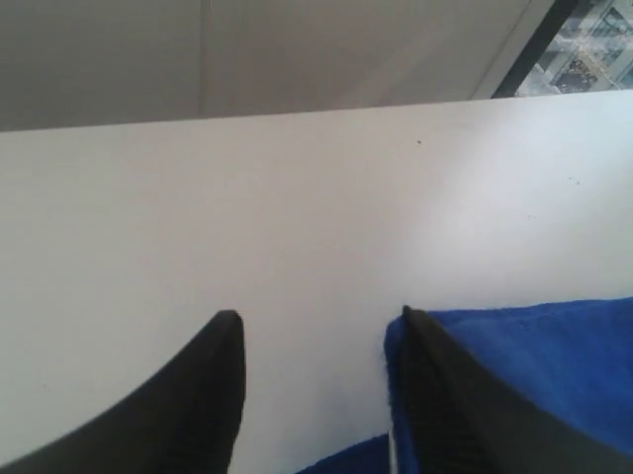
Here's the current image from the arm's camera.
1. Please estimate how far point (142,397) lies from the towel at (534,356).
~25.6 cm
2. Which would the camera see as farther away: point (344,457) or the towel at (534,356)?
the towel at (534,356)
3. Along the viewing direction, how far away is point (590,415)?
~26.3 cm
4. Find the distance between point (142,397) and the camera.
~7.9 cm
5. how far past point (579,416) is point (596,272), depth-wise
~7.2 cm
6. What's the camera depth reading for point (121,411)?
~7.5 cm
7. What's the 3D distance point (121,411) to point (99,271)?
~21.0 cm
